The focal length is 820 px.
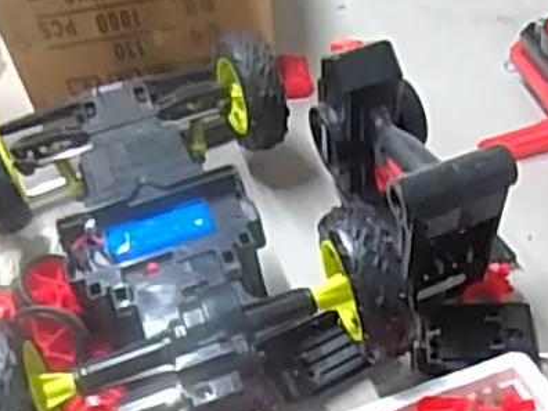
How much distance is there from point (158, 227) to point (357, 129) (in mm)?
159

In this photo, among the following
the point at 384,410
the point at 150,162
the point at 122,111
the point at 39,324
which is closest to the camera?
the point at 384,410

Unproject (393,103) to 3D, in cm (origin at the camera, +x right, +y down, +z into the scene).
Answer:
(8.8, -7.5, 59.5)

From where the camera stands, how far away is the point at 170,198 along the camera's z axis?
586 millimetres

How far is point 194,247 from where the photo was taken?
1.750 ft

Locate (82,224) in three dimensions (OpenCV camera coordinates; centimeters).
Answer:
(-13.3, 1.4, 58.1)

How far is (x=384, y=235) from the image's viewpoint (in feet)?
1.50

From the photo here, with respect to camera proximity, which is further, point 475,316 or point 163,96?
point 163,96

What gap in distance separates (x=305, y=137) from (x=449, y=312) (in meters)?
0.19

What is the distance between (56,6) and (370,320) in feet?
1.39

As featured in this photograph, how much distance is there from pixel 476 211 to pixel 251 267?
0.493 feet

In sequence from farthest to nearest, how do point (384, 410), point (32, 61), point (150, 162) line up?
point (32, 61) > point (150, 162) > point (384, 410)

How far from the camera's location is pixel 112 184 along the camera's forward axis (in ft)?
1.94

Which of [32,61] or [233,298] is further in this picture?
[32,61]

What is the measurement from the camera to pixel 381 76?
1.896ft

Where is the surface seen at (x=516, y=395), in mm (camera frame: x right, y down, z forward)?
(147, 115, 485)

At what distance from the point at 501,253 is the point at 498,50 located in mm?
284

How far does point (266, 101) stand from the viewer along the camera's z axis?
64.2 centimetres

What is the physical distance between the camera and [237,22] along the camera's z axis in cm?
72.6

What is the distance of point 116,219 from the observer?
1.905ft

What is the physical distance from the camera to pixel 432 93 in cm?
78.3

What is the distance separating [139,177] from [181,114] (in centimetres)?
9.6

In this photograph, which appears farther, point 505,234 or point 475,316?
point 505,234
